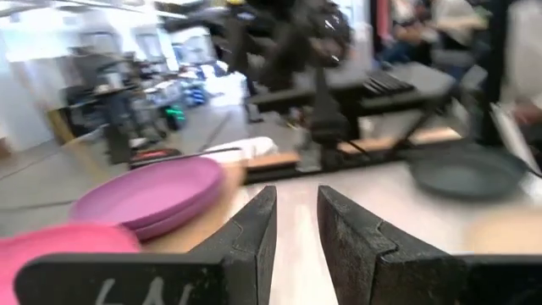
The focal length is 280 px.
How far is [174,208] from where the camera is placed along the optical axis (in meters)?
0.293

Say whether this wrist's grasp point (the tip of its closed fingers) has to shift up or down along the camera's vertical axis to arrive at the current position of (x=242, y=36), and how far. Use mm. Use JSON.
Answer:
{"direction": "up", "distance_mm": 163}

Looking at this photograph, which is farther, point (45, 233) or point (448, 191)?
point (448, 191)

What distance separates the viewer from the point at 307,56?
1.053 feet

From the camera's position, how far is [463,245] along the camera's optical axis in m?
0.401

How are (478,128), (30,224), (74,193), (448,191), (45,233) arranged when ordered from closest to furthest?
(45,233) < (448,191) < (478,128) < (30,224) < (74,193)

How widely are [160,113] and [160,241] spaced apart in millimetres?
4447

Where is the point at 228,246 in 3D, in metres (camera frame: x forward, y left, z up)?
(0.062, 0.010, -0.021)

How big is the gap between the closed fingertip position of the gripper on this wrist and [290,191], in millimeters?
536

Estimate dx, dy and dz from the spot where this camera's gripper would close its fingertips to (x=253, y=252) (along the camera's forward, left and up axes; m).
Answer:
(-0.051, 0.014, -0.002)

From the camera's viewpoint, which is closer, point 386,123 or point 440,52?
point 386,123

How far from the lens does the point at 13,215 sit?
2.757 m

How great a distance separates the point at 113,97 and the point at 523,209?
4144mm

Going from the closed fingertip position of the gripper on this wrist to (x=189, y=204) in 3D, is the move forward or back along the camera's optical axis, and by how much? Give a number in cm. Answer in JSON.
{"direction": "forward", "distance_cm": 19.6}

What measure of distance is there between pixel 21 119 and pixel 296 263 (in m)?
6.074

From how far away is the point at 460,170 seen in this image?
561 mm

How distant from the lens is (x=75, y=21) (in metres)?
4.524

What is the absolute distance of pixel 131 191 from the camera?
14.54 inches

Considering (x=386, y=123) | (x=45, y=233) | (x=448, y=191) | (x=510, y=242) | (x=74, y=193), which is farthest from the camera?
(x=74, y=193)

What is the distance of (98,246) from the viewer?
249 mm

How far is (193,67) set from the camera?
4.983m

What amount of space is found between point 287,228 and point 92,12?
5.710m

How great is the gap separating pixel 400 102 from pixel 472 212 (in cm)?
52.9

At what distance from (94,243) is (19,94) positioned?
602.3 centimetres

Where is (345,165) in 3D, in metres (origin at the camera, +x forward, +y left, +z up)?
(0.675, -0.179, -0.026)

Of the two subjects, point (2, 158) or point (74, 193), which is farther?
point (2, 158)

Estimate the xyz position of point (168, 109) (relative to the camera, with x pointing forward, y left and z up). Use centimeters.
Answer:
(442.4, 168.8, 73.3)
